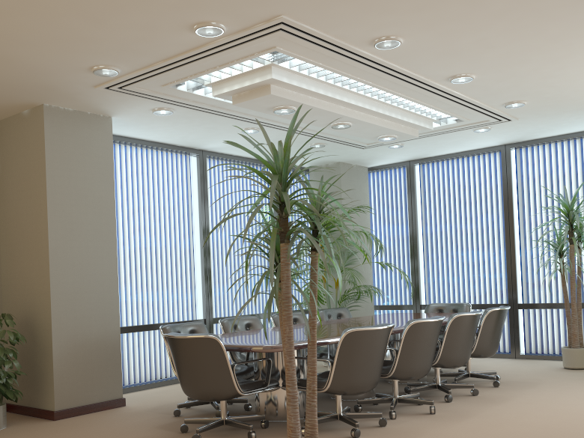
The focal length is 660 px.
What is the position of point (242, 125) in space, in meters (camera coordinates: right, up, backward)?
(-0.57, 1.07, -7.67)

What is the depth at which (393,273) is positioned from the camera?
35.1ft

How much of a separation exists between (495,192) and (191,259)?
4.49 meters

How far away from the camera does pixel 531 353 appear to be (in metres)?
9.31

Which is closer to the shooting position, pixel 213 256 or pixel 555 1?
pixel 555 1

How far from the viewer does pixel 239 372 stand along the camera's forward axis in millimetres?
6139

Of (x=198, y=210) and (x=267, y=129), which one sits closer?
(x=267, y=129)

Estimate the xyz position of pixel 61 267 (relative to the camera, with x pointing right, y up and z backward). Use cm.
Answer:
(-224, -47, -635)

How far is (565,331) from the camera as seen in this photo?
29.7 ft

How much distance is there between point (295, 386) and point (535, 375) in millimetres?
5565

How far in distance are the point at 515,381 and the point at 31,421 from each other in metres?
5.15

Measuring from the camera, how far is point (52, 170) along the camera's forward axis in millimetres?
6392

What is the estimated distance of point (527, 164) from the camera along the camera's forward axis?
9.52 metres

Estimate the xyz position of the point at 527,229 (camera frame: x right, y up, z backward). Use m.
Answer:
(3.31, -0.16, -9.42)

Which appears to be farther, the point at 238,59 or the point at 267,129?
the point at 267,129

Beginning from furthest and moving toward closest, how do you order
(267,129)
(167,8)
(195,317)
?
(195,317)
(267,129)
(167,8)

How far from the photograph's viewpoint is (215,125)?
7.60 m

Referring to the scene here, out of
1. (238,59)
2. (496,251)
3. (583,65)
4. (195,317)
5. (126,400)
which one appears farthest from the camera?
(496,251)

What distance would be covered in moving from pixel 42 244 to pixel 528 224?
650cm

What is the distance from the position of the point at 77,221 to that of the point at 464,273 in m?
5.92

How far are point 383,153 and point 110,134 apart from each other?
14.0ft

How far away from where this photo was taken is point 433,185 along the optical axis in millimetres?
10398

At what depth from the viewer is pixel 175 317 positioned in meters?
8.39
